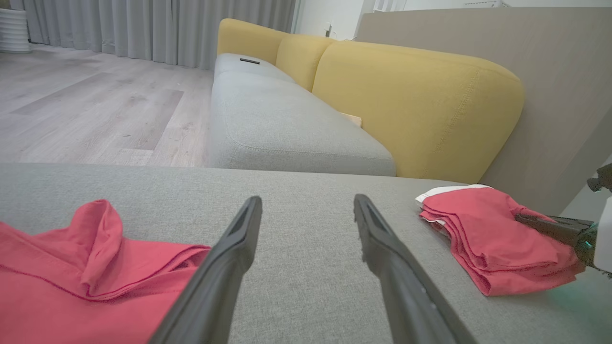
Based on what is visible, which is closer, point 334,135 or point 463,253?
point 463,253

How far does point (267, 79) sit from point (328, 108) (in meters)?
0.474

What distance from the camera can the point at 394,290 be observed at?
6.6cm

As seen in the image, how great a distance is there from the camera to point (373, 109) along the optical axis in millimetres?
973

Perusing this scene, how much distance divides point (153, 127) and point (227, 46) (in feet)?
5.289

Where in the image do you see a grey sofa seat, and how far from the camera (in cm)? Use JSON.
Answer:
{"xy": [278, 124], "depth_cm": 67.4}

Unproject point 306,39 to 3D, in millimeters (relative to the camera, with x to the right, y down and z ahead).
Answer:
(6, -1103, 1777)

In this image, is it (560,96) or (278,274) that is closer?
(278,274)

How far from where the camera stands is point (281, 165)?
1.968 feet

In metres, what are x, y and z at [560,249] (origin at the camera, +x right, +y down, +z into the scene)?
(0.315, 0.082, 0.273)

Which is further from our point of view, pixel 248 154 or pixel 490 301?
pixel 248 154

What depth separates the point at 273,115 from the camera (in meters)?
0.725

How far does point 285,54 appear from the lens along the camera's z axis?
223.7cm

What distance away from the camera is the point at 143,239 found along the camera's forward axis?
8.60 inches

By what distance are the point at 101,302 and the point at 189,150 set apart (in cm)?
112.6

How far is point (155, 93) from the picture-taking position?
180.7 cm

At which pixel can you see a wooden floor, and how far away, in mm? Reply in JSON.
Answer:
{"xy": [95, 110], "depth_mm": 1300}

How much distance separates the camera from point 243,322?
0.576 ft

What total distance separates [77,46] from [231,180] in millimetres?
3840
